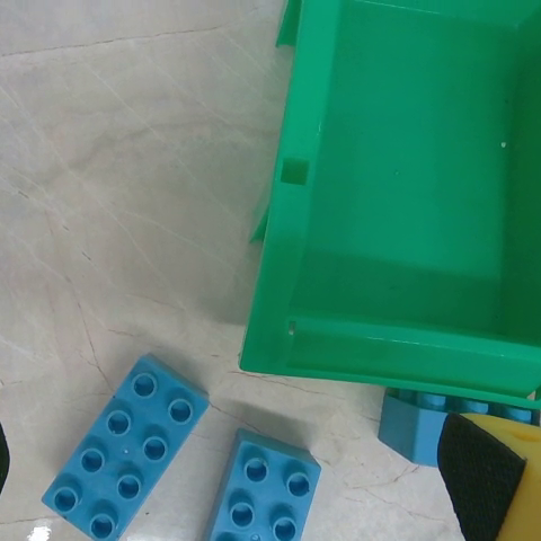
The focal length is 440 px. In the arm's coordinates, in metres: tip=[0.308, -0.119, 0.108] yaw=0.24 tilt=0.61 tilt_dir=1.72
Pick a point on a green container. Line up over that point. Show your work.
Green container: pixel (424, 264)
Where the gripper would land: (209, 396)
Offset right in the picture ~ 0.092 m
Offset up in the picture ~ 0.052 m
Picture right, in the arm's axes = (cos(yaw), sin(yaw)) = (cos(0.24), sin(0.24)) = (0.971, 0.238)
Picture up, in the arm's axes = (-sin(yaw), cos(yaw)) = (-0.238, 0.971)
Move = offset right * picture right + offset up * picture up = 0.092 * (0.971, 0.238) + 0.052 * (-0.238, 0.971) = (0.077, 0.072) m
New position = tip + move = (0.308, -0.119) + (0.077, 0.072) = (0.385, -0.047) m
Distance to move = sqrt(0.077**2 + 0.072**2) = 0.105 m
Lined up already (within 0.02 m)? 0.105 >= 0.02, so no
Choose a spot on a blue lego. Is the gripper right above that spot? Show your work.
Blue lego: pixel (102, 487)
Where the gripper would land: (209, 396)
Offset right in the picture ~ -0.040 m
Offset up in the picture ~ -0.031 m
Picture right, in the arm's axes = (cos(yaw), sin(yaw)) = (cos(0.24), sin(0.24)) = (0.971, 0.238)
Picture up, in the arm's axes = (-sin(yaw), cos(yaw)) = (-0.238, 0.971)
Move = offset right * picture right + offset up * picture up = -0.040 * (0.971, 0.238) + (-0.031) * (-0.238, 0.971) = (-0.031, -0.040) m
New position = tip + move = (0.308, -0.119) + (-0.031, -0.040) = (0.277, -0.159) m
Distance to move = sqrt((-0.031)**2 + (-0.040)**2) = 0.051 m
Lined up (within 0.02 m)? 0.051 >= 0.02, so no
